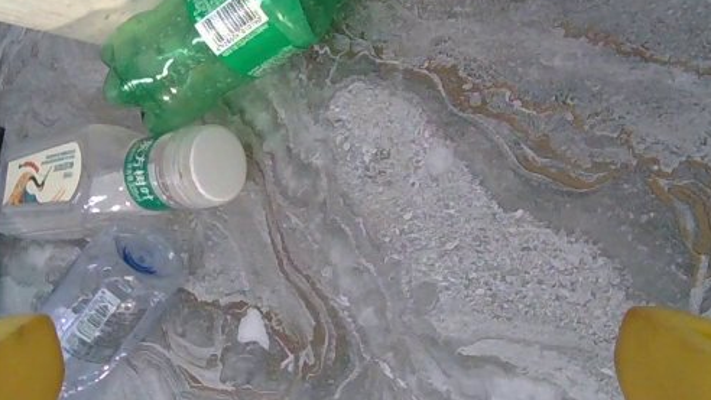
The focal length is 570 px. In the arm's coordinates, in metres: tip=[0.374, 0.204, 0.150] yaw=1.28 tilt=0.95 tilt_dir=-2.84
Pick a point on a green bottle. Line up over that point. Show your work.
Green bottle: pixel (231, 16)
Going straight down, the gripper lands at: (572, 314)
Gap right in the picture ≈ -0.112 m
Gap up in the picture ≈ 0.125 m
Picture right, in the arm's axes = (cos(yaw), sin(yaw)) = (cos(1.28), sin(1.28)) = (0.287, 0.958)
Picture up, in the arm's axes = (-sin(yaw), cos(yaw)) = (-0.958, 0.287)
Move = gap right × picture right + gap up × picture up = -0.112 × (0.287, 0.958) + 0.125 × (-0.958, 0.287) = (-0.152, -0.071) m
Target = tip + move = (0.374, 0.204) + (-0.152, -0.071) = (0.222, 0.133) m
Length of the move = √((-0.152)² + (-0.071)²) = 0.168 m
Lined up before the move (within 0.02 m)? 0.168 ≥ 0.02, so no
